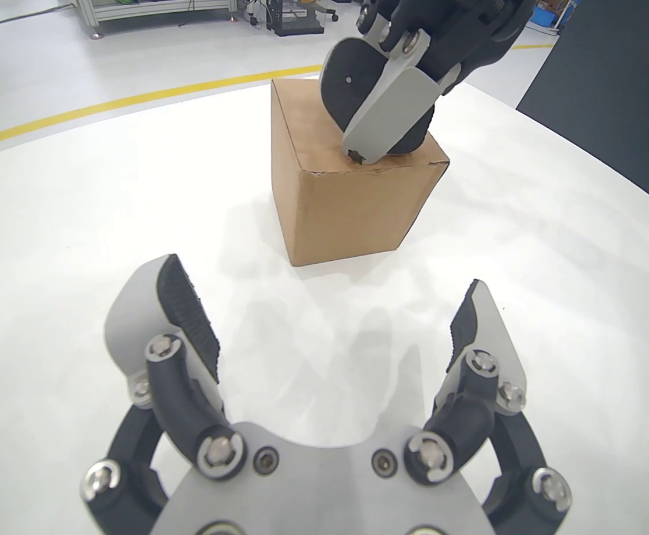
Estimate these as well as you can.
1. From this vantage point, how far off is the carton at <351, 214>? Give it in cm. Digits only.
15.9
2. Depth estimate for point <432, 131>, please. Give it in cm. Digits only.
32.4
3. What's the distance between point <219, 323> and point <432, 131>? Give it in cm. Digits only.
31.4
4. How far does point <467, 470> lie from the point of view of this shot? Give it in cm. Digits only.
13.4
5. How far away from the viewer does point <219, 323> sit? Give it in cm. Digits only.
16.4
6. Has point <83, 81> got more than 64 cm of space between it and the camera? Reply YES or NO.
YES.
